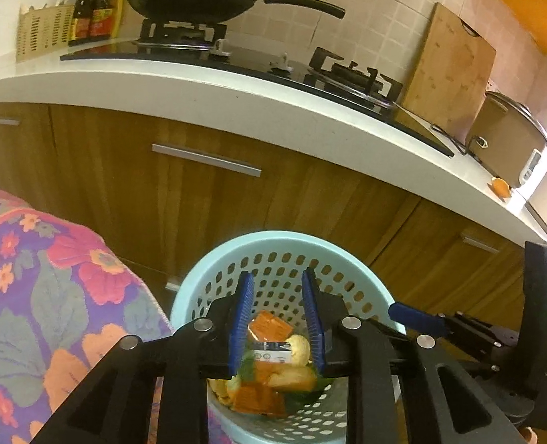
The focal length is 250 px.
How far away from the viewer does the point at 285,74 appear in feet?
1.024

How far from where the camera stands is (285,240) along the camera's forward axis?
323mm

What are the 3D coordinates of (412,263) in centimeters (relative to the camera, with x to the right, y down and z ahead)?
(25.9, 7.9, 40.2)

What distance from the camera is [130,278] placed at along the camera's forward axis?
7.13 inches

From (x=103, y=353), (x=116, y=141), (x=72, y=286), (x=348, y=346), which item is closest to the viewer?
(x=348, y=346)

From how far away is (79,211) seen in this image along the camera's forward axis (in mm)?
385

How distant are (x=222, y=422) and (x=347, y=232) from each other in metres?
0.303

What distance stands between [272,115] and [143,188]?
0.743ft

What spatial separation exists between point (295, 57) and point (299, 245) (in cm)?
65.5

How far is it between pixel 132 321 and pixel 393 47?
0.926 m

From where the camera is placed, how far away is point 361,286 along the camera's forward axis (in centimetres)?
31.9

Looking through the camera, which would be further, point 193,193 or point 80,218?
point 80,218

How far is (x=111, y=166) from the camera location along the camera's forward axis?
311 millimetres

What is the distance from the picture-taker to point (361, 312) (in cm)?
32.2

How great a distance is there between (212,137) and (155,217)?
18.5 cm

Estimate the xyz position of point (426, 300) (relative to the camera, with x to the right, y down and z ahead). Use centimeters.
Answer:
(36.9, 19.2, 49.0)

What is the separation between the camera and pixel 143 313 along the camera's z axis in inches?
6.13

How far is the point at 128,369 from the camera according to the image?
55mm

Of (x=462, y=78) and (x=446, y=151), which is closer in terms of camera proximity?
(x=446, y=151)

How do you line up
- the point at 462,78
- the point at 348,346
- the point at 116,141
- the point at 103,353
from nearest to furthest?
1. the point at 348,346
2. the point at 103,353
3. the point at 116,141
4. the point at 462,78

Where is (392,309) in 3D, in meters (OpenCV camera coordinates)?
(0.106, 0.079, 0.192)

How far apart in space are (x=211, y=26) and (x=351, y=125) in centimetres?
43.6

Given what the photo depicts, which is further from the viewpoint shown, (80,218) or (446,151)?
(80,218)
